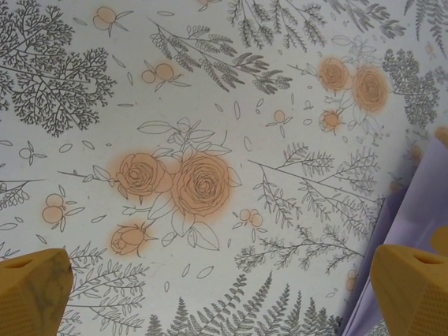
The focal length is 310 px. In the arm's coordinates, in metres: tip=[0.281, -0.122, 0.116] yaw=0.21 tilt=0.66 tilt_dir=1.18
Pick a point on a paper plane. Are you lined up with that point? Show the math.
Paper plane: at (423, 202)
Where the gripper would land if lowered vertically: (151, 217)
Offset right in the picture ≈ 0.244 m
Offset up in the picture ≈ -0.003 m
Picture right, in the arm's axes = (cos(yaw), sin(yaw)) = (cos(0.21), sin(0.21)) = (0.978, 0.208)
Picture up, in the arm's axes = (-sin(yaw), cos(yaw)) = (-0.208, 0.978)
Move = offset right × picture right + offset up × picture up = 0.244 × (0.978, 0.208) + (-0.003) × (-0.208, 0.978) = (0.239, 0.048) m
Goal = tip + move = (0.281, -0.122) + (0.239, 0.048) = (0.520, -0.074) m
Distance to move = √(0.239² + 0.048²) = 0.244 m
Lined up (within 0.02 m)? 0.244 ≥ 0.02, so no
